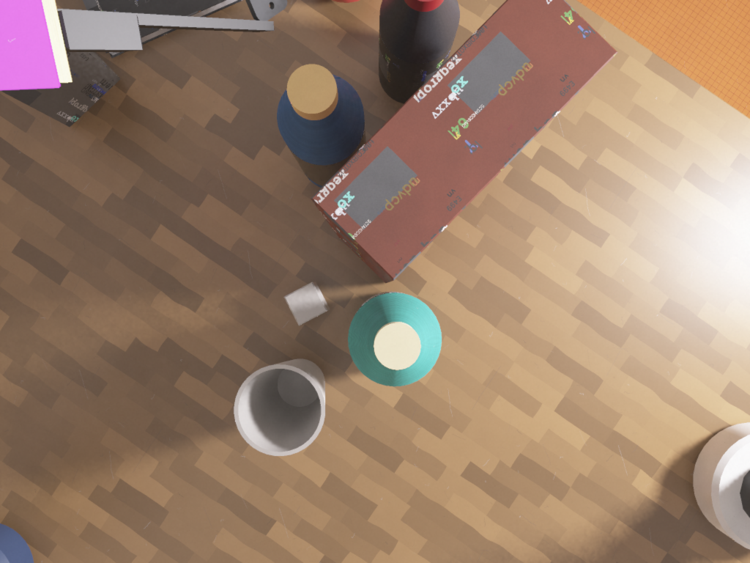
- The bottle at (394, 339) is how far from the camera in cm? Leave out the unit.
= 35.5
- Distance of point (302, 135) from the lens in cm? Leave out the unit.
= 36.7
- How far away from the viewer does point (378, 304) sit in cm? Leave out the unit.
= 39.3
